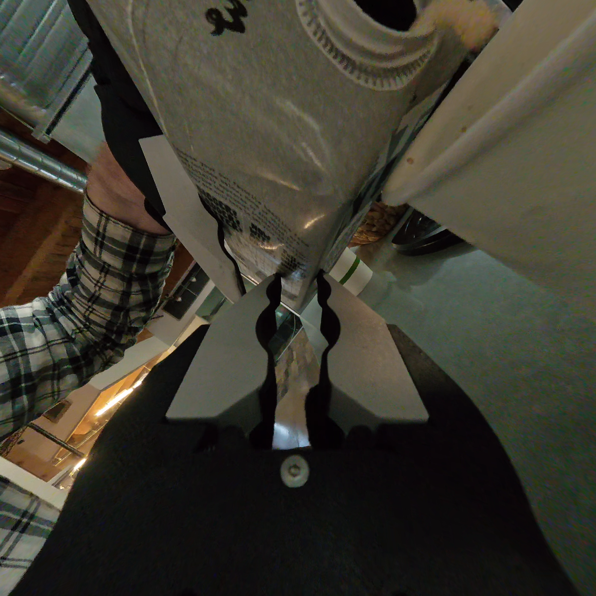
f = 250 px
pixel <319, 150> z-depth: 61 millimetres
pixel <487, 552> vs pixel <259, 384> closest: pixel <487, 552>
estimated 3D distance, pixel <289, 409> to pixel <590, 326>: 421 millimetres
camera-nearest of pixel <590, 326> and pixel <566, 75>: pixel <566, 75>
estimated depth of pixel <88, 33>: 129 millimetres
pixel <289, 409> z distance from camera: 454 millimetres
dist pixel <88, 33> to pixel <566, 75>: 203 millimetres
